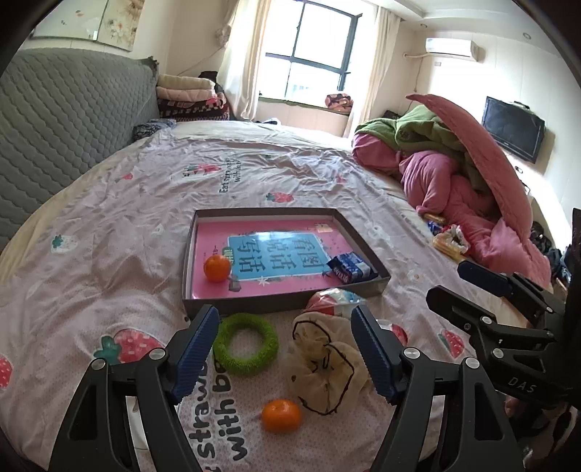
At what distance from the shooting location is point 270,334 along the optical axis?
0.23 metres

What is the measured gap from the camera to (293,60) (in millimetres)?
2511

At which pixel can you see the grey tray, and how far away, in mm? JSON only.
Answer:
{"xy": [377, 283], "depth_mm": 317}

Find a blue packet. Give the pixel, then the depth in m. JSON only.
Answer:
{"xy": [350, 268], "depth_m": 0.330}

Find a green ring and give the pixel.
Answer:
(246, 343)

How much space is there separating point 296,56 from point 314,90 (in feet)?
2.18

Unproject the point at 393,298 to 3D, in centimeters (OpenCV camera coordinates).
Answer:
(17.3, 8.0, 32.9)

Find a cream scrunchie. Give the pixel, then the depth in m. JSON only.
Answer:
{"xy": [324, 367], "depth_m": 0.210}

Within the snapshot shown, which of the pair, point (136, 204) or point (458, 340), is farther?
point (136, 204)

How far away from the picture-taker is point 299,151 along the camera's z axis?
90.8cm

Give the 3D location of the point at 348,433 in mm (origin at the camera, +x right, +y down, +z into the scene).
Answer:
(63, 189, 166)

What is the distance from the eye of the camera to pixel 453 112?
0.53m

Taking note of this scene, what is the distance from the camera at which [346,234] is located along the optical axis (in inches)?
17.51

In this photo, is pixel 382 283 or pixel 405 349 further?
pixel 382 283

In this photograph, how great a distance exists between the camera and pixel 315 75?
8.950 feet

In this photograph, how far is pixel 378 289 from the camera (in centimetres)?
32.7

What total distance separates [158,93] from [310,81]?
8.140ft

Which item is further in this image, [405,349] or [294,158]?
[294,158]

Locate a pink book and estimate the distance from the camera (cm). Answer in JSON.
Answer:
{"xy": [268, 250], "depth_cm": 38.3}

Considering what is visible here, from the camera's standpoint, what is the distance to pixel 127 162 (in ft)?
1.93

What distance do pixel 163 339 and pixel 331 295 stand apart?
20.4 cm

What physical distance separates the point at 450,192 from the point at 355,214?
15.53 inches
